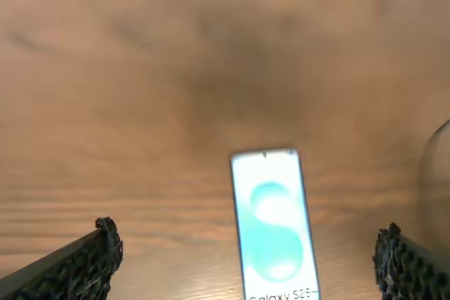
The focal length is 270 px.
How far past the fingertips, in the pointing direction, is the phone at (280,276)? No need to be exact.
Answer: The phone at (280,276): 0.11 m.
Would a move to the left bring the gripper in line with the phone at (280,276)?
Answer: No
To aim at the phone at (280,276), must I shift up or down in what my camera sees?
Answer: Move the hand down.
